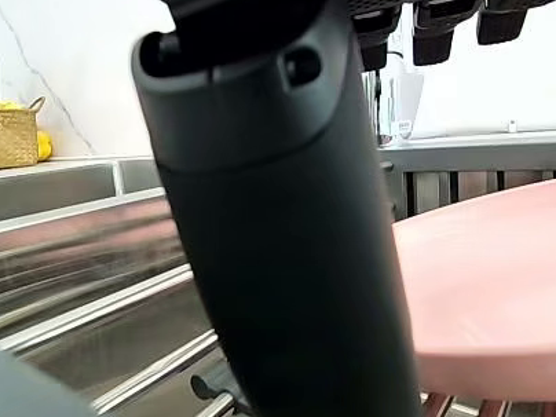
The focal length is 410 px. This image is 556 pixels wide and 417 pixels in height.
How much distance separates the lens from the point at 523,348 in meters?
0.089

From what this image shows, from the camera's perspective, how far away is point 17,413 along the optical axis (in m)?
0.061

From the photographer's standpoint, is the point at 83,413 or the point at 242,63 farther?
the point at 83,413

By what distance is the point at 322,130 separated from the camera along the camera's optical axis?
44 millimetres

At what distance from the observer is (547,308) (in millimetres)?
124

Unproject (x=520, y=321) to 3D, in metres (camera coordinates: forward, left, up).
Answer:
(0.121, -0.066, -0.031)

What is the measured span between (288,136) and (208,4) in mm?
18

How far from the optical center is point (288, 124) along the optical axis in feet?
0.143

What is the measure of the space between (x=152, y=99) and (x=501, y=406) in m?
0.103

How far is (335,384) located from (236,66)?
4.2cm

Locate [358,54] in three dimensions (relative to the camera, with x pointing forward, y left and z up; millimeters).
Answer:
(48, -9, 18)

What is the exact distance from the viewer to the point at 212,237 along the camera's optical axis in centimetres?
4.9

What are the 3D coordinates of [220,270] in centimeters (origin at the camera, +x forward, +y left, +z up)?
(5.1, 0.7, -0.8)

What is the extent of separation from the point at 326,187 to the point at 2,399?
6.1 cm

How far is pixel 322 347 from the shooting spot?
54mm

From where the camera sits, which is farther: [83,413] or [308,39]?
[83,413]

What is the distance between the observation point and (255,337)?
0.177 ft

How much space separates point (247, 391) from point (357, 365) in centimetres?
1.7

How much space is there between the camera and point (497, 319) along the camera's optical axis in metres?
0.124
